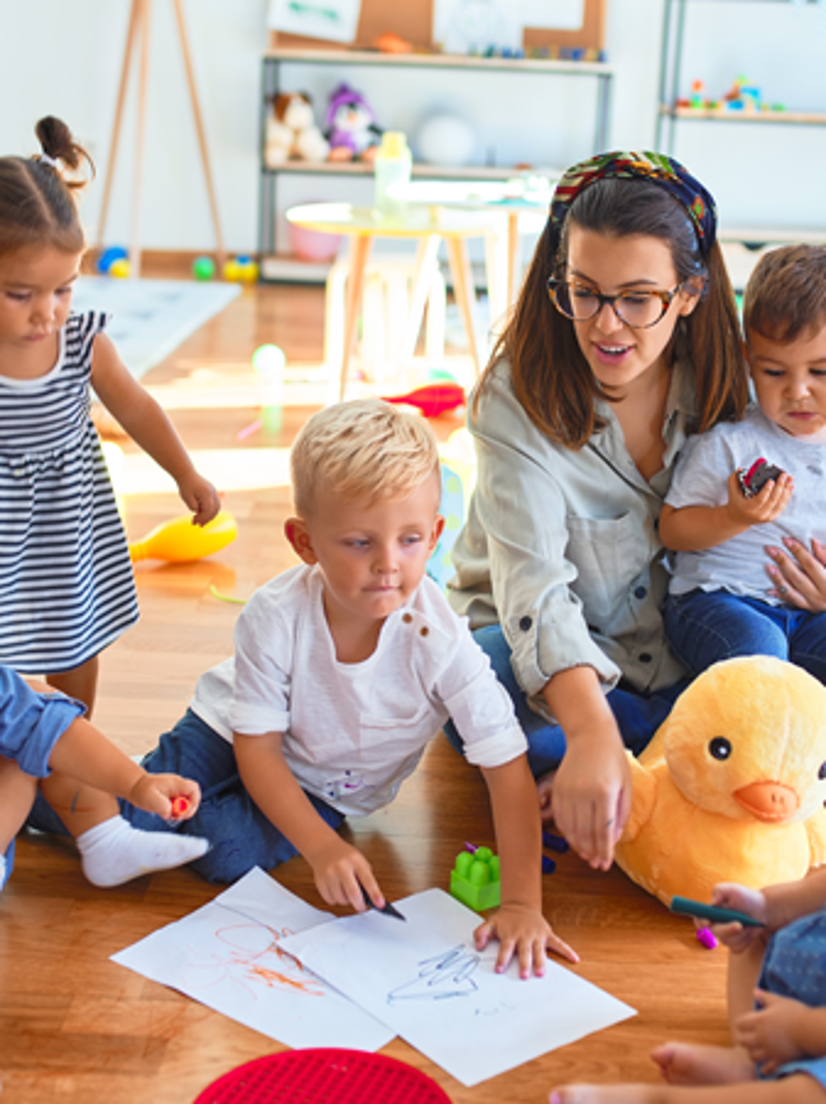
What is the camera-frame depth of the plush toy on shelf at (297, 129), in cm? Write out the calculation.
Edge pixels: (297, 92), (297, 161)
True span parallel to the image plane ≈ 22.0 cm
Apparent span = 161 − 92 = 69 px
Focal length ≈ 1470 px
Depth = focal length × true span ÷ apparent span = 1470 × 22.0 ÷ 69 = 468.7 cm
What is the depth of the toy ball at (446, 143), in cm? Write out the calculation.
Edge pixels: (415, 140), (477, 140)
True span parallel to the image plane ≈ 19.8 cm
Apparent span = 477 − 415 = 62 px
Depth = focal length × true span ÷ apparent span = 1470 × 19.8 ÷ 62 = 469.5 cm
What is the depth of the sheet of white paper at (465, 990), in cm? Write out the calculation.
Edge pixels: (280, 941), (633, 1014)
True span parallel to the image plane ≈ 28.0 cm
Apparent span = √((633 − 280)² + (1014 − 941)²) = 360 px
Depth = focal length × true span ÷ apparent span = 1470 × 28.0 ÷ 360 = 114.3 cm
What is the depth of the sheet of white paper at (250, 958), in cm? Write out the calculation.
Edge pixels: (162, 928), (393, 1038)
True span parallel to the image plane ≈ 20.4 cm
Apparent span = √((393 − 162)² + (1038 − 928)²) = 256 px
Depth = focal length × true span ÷ apparent span = 1470 × 20.4 ÷ 256 = 117.1 cm
